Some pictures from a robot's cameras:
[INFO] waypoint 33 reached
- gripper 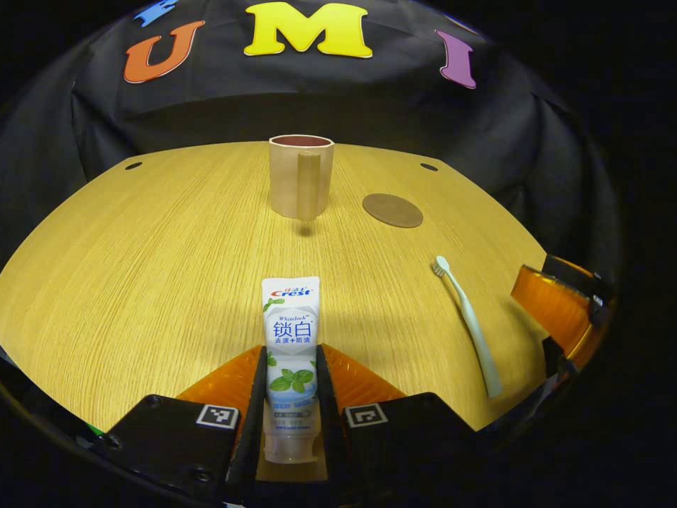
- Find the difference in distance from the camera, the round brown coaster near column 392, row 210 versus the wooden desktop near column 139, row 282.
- 16.1cm
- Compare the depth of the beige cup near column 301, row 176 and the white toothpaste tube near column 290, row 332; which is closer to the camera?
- the white toothpaste tube
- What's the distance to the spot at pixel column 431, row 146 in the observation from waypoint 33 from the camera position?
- 60.9cm
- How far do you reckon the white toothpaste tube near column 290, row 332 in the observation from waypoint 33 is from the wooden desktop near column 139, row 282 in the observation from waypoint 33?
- 16.4cm
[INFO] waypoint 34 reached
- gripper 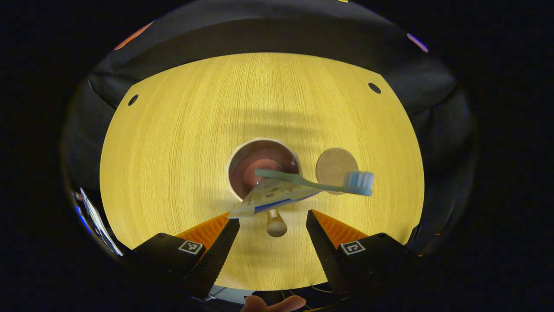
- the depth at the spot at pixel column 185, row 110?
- 27.9cm
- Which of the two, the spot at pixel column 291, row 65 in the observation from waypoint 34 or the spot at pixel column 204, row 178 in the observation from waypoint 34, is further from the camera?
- the spot at pixel column 291, row 65 in the observation from waypoint 34
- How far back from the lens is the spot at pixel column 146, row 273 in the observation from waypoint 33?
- 16.3cm
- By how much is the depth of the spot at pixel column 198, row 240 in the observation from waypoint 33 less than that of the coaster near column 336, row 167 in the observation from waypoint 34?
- 6.0cm
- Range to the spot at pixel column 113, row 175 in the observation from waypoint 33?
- 32.8cm
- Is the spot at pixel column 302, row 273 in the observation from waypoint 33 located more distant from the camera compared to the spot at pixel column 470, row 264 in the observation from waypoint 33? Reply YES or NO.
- NO
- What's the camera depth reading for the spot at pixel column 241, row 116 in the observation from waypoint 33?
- 46.6cm
